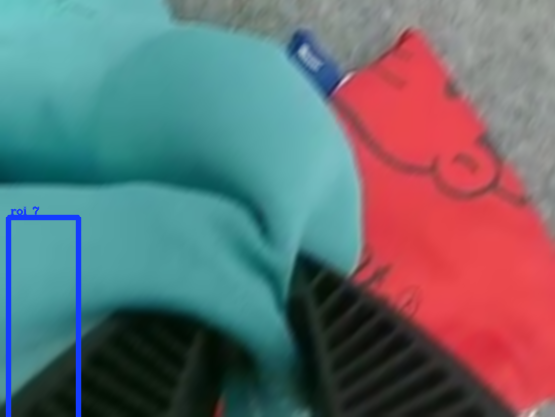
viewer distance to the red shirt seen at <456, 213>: 301 mm
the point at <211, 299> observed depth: 117 mm
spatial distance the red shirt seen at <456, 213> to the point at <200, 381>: 206 mm
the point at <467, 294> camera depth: 300 mm
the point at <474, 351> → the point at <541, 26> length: 209 mm
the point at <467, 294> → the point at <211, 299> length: 200 mm
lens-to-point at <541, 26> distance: 432 mm
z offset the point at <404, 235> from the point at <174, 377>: 184 mm
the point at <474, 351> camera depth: 302 mm
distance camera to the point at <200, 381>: 110 mm
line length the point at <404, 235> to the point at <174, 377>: 192 mm
